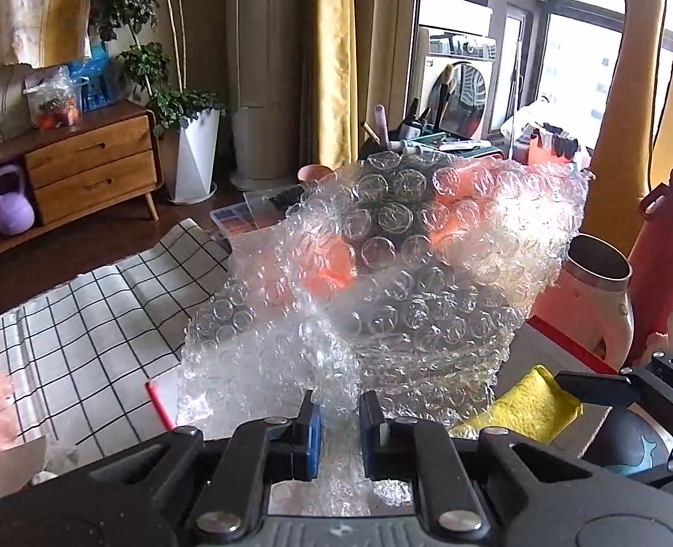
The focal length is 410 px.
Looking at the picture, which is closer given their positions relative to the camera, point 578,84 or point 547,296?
point 547,296

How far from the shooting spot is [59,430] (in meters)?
0.300

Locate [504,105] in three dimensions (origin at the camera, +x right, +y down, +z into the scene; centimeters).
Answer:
(106.1, -109.1, 233.6)

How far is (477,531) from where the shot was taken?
53 millimetres

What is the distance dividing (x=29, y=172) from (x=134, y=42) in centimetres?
65.0

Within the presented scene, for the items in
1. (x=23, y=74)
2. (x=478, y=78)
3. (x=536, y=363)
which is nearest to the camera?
(x=536, y=363)

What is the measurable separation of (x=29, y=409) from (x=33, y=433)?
0.106 ft

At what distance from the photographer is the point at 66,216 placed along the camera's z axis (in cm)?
128.7

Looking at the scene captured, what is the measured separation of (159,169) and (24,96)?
2.324ft

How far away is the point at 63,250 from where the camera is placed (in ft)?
4.470

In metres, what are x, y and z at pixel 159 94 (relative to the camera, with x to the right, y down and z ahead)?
(-0.669, -0.690, 1.367)

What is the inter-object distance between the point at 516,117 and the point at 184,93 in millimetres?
2012

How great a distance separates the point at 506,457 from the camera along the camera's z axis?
0.072 m

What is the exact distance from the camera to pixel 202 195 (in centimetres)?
169.6

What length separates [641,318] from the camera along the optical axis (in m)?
0.365

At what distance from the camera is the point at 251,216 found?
53.7 cm

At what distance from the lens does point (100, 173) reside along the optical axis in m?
1.309

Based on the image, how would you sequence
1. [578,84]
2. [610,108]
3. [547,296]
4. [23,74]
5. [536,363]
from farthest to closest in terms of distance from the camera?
[578,84]
[23,74]
[610,108]
[547,296]
[536,363]

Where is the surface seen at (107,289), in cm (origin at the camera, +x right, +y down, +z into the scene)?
(-29.1, 1.6, 46.7)

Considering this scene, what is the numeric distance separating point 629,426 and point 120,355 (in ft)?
1.670

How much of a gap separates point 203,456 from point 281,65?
1.662 m

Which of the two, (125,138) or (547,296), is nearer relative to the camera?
(547,296)
